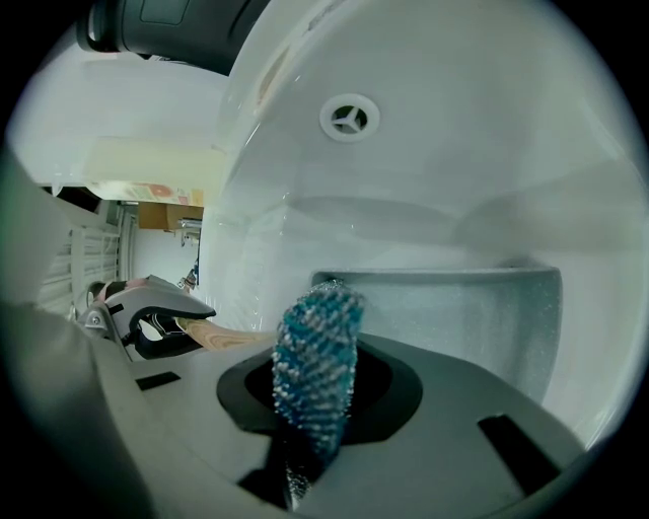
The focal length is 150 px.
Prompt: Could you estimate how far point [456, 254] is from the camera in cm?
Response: 10.9 centimeters.

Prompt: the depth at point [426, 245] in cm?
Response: 12.2 centimeters.

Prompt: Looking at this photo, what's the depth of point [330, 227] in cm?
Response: 15.4 centimeters.

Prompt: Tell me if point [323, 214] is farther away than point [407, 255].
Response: Yes.

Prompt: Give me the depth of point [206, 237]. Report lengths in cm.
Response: 27.2 centimeters.

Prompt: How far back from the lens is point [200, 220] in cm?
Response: 60.3 centimeters.

